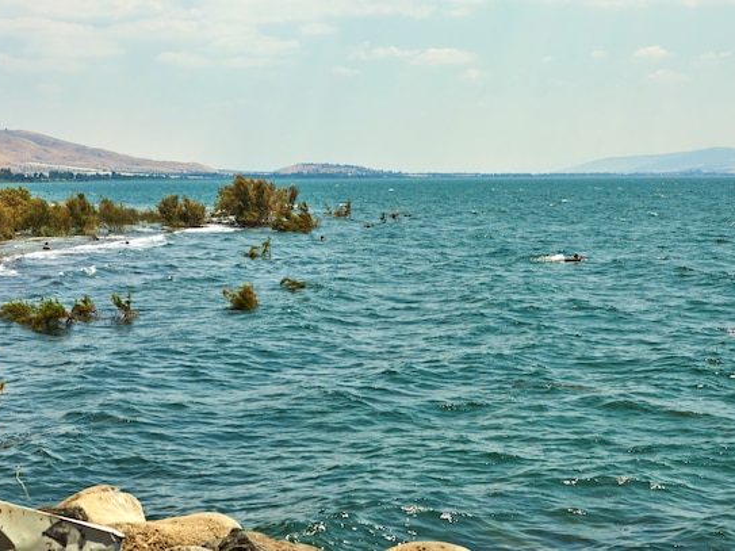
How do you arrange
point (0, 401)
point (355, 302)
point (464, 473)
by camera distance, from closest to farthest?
point (464, 473)
point (0, 401)
point (355, 302)

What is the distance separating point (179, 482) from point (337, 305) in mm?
23504

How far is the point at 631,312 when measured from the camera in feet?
121

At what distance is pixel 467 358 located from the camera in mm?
28122

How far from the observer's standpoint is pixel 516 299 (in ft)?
134

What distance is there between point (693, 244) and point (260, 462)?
59.4 metres

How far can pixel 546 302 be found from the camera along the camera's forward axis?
40.2m

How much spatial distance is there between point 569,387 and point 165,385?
1224cm

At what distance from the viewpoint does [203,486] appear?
650 inches

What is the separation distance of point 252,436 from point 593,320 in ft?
65.7

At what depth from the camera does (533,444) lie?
747 inches

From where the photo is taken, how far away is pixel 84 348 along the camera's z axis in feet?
96.3

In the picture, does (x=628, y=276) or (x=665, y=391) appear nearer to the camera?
(x=665, y=391)

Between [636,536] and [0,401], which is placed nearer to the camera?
[636,536]

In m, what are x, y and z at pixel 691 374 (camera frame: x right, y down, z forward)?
(10.20, 3.12, 25.21)

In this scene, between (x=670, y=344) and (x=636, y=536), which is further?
(x=670, y=344)

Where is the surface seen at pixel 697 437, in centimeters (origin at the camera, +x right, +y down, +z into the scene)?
(802, 394, 1941)

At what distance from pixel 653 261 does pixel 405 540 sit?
46.9 meters

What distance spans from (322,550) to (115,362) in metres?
15.8

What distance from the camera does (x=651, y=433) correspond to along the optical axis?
64.9 feet

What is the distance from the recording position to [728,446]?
61.5 feet

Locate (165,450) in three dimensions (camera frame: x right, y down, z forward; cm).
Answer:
(-474, 410, 1880)

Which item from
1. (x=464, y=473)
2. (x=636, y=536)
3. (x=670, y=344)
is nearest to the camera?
(x=636, y=536)
